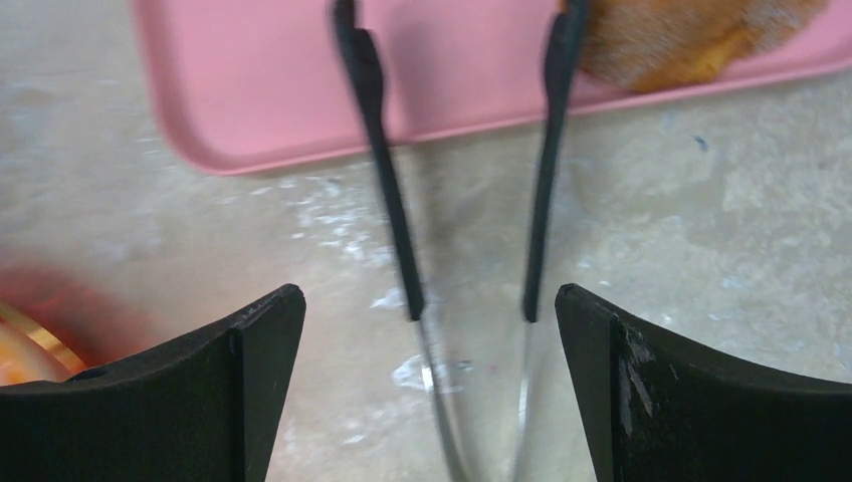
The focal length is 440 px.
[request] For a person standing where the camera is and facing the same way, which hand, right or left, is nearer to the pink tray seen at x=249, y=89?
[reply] left
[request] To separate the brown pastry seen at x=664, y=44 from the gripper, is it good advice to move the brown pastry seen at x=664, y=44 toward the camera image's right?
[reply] yes
